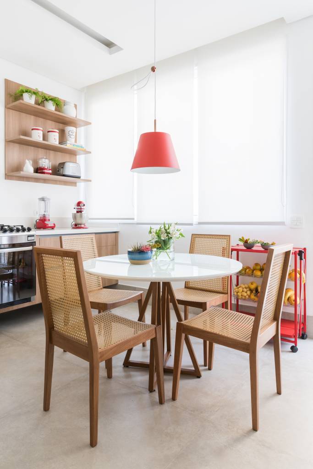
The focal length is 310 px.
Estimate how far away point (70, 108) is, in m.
3.867
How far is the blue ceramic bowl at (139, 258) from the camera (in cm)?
200.4
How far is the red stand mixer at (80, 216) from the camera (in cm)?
392.4
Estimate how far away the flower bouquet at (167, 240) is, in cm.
207.2
